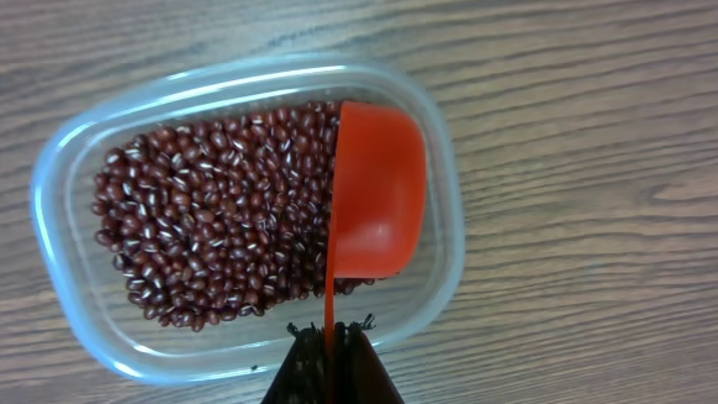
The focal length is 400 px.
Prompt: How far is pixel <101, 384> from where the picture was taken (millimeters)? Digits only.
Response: 230

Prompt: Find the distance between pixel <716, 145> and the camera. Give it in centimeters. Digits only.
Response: 24.4

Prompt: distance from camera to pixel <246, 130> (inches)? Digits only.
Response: 6.8

